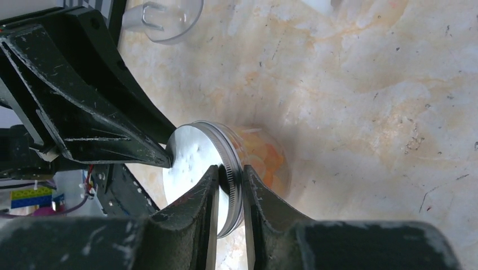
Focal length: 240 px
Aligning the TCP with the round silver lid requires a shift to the left.
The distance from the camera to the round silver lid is 163 mm.
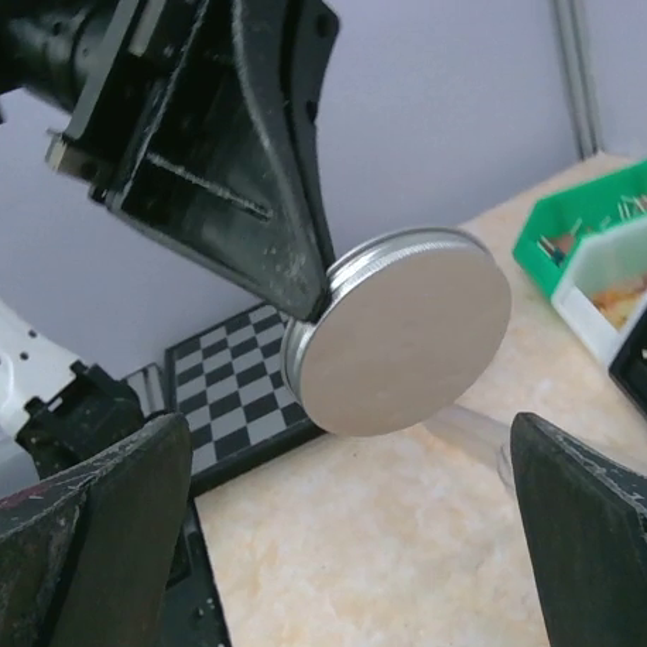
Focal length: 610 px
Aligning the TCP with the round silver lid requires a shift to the right.
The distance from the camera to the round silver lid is 201 mm.
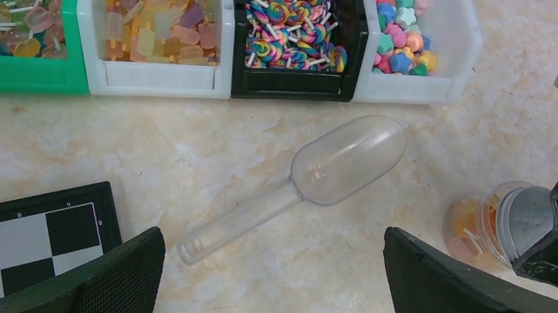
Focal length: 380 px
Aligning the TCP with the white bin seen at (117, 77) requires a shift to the left.
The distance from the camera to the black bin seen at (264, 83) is 349 mm.
